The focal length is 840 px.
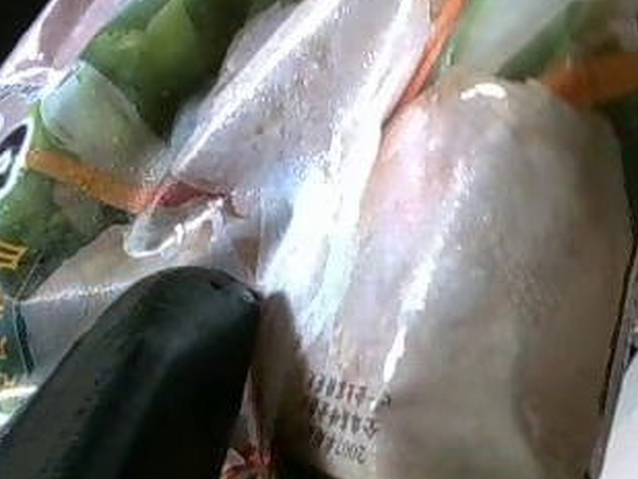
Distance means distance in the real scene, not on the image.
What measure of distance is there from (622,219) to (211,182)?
5.5 cm

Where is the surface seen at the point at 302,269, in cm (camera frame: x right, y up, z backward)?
(-0.2, -0.3, -9.4)

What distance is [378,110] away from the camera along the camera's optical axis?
0.090m

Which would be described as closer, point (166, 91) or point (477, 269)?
point (477, 269)

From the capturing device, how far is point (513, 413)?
7.0 centimetres

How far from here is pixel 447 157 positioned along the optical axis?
0.076 m

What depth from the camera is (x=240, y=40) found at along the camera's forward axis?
12.1 centimetres

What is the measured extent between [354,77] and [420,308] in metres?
0.036

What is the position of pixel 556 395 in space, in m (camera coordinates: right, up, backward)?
(0.021, -0.014, -0.071)

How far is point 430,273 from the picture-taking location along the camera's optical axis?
2.87 inches

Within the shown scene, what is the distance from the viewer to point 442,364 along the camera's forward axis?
0.233ft

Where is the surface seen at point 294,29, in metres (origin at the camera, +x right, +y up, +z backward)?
(-0.003, 0.026, -0.105)

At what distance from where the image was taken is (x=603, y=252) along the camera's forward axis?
7.4cm

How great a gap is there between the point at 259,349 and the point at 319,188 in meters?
0.020

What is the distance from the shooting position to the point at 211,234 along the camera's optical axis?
10.9 cm

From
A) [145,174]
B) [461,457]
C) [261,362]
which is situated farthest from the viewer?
[145,174]

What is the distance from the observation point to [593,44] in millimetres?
74

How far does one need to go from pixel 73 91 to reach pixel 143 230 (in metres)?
0.023

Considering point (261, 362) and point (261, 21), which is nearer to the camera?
point (261, 362)

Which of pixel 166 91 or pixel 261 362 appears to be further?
pixel 166 91

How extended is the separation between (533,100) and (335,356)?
30 mm

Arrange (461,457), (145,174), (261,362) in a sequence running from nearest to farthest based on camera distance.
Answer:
(461,457)
(261,362)
(145,174)
